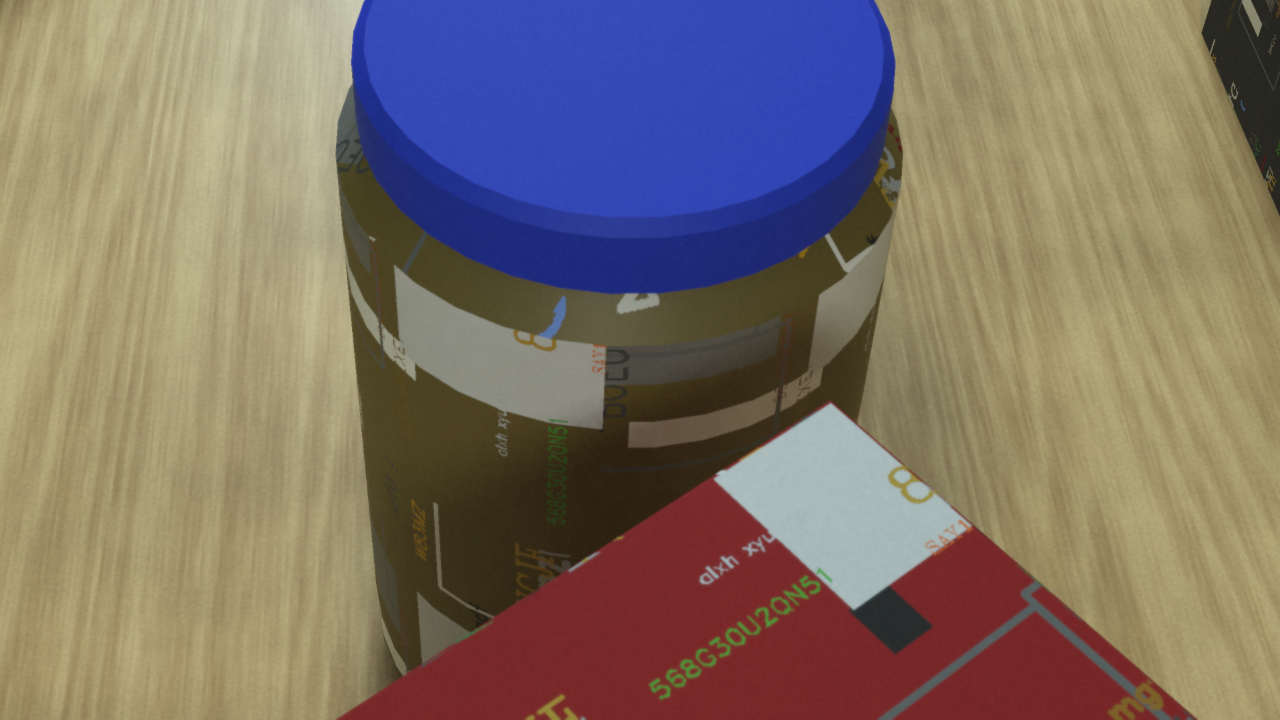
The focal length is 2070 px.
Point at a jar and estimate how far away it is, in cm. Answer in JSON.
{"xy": [596, 268], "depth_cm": 28.6}
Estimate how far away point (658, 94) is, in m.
0.299
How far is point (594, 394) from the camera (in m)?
0.301
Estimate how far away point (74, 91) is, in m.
0.513
